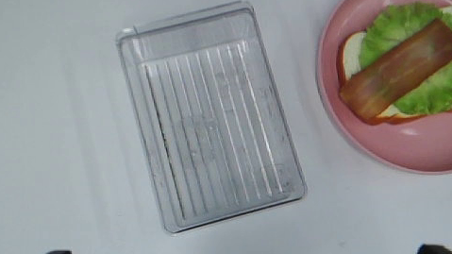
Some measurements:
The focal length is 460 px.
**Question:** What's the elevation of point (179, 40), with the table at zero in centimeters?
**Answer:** Its height is 2.1 cm.

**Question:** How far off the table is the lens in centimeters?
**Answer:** The camera is at 45.8 cm.

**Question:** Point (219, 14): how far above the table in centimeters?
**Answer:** Its height is 4.9 cm.

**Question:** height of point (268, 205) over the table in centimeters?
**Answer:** Its height is 0.0 cm.

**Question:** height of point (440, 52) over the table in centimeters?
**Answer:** It's 3.4 cm up.

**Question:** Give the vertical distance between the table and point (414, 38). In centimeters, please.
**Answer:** It's 3.3 cm up.

